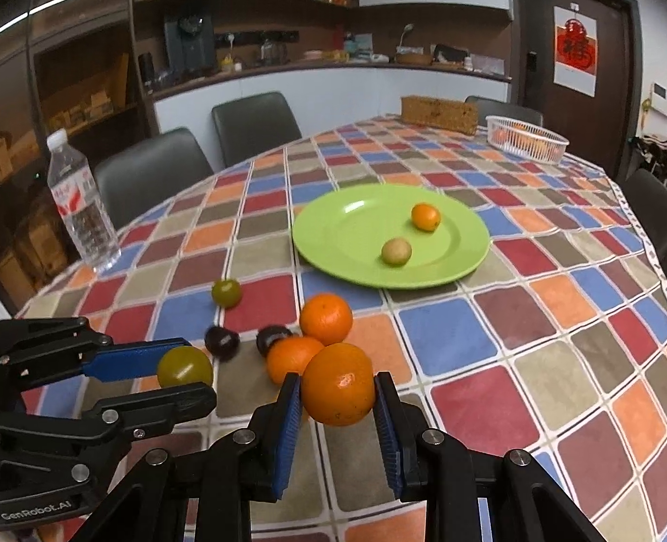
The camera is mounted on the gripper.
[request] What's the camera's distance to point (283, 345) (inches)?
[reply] It's about 7.2 in away.
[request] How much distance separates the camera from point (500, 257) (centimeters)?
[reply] Maybe 29.8 cm.
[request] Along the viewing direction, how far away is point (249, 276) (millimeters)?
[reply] Depth: 299 mm.
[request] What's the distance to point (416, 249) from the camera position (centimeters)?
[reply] Depth: 30.7 cm.
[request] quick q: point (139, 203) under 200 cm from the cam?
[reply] yes
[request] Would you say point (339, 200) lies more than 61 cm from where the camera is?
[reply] no
